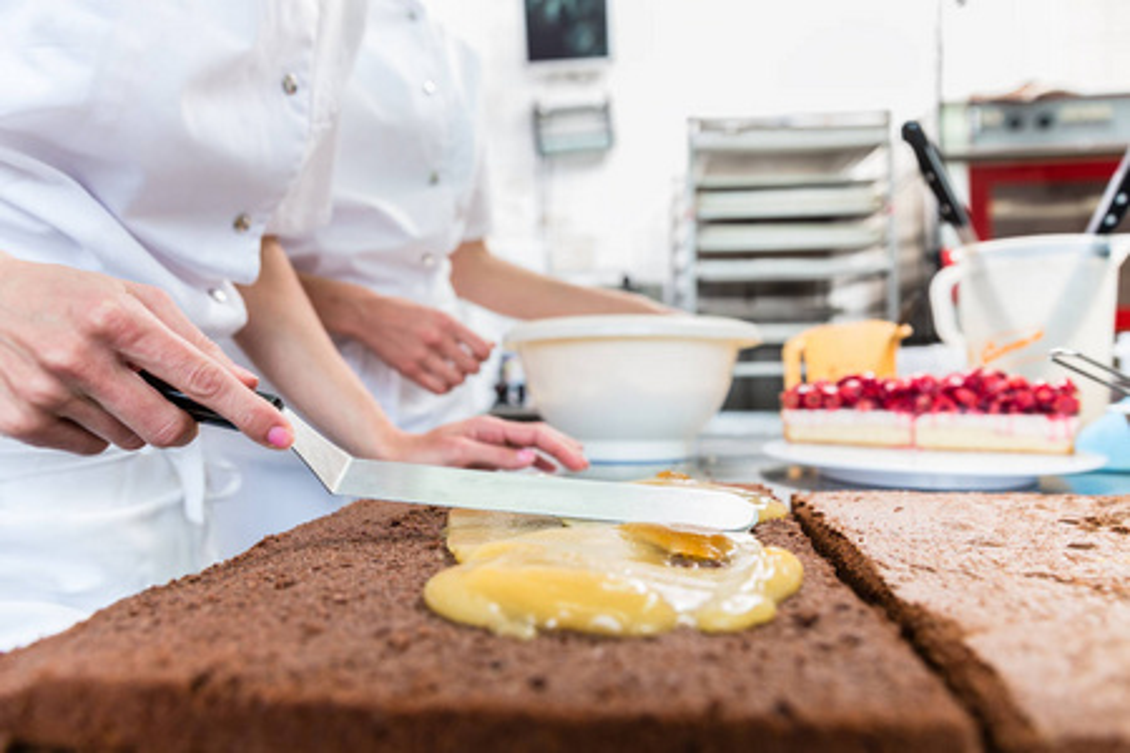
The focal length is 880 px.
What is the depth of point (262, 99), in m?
0.670
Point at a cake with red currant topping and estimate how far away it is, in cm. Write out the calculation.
Pixel: (935, 412)
Opposite edges: (782, 410), (1078, 415)
Apparent size = √((1078 − 782)² + (415 − 410)²) = 296 px
Actual size ≈ 28.0 cm
Depth = focal length × actual size / apparent size = 880 × 28.0 / 296 = 83.2 cm
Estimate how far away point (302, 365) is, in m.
0.759
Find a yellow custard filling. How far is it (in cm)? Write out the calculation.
Pixel: (606, 578)
Opposite edges: (440, 573), (797, 583)
Apparent size = √((797 − 440)² + (583 − 573)²) = 357 px
Actual size ≈ 16.7 cm
Depth = focal length × actual size / apparent size = 880 × 16.7 / 357 = 41.2 cm
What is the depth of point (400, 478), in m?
0.510
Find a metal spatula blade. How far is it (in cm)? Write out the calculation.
Pixel: (490, 485)
Opposite edges: (144, 375), (752, 525)
Apparent size = √((752 − 144)² + (525 − 375)²) = 626 px
Actual size ≈ 35.2 cm
Depth = focal length × actual size / apparent size = 880 × 35.2 / 626 = 49.5 cm
